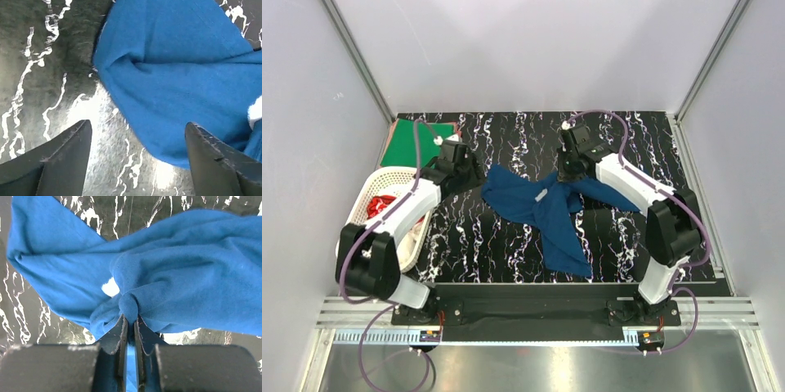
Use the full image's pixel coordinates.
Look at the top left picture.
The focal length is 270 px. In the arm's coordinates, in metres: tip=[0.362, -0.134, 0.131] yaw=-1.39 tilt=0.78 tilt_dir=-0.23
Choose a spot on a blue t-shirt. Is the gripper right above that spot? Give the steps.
Blue t-shirt: at (195, 65)
Where the gripper would land: (94, 94)
Error right in the image: about 0.096 m
Error up in the image: about 0.029 m
Image right, in the arm's axes = (cos(yaw), sin(yaw)) = (cos(-1.39), sin(-1.39)) = (0.180, -0.984)
Image up, in the arm's axes = (-sin(yaw), cos(yaw)) = (0.984, 0.180)
Move = error right * image right + error up * image up = 0.096 * (0.180, -0.984) + 0.029 * (0.984, 0.180) = (0.046, -0.089) m
Goal = tip + move = (0.362, -0.134) + (0.046, -0.089) = (0.408, -0.223) m
Length of the move = sqrt(0.046^2 + (-0.089)^2) = 0.100 m
Lined up (within 0.02 m)? 0.100 >= 0.02, so no
